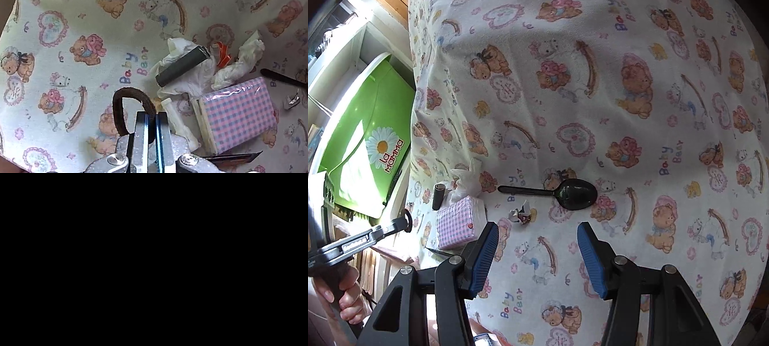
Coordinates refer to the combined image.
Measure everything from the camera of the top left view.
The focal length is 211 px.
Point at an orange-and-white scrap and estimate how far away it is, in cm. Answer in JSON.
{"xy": [224, 54], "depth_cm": 19.0}
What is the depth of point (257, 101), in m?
0.172
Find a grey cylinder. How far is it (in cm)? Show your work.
Location: (181, 64)
Edges: (156, 82), (206, 49)
Span in pixels = √((206 − 156)² + (82 − 49)²) = 60 px
Physical span ≈ 5.1 cm
Distance = focal length × physical span / span in pixels = 211 × 5.1 / 60 = 17.9 cm
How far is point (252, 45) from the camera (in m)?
0.179
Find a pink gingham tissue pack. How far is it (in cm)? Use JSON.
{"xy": [239, 112], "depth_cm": 16.6}
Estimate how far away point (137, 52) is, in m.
0.204
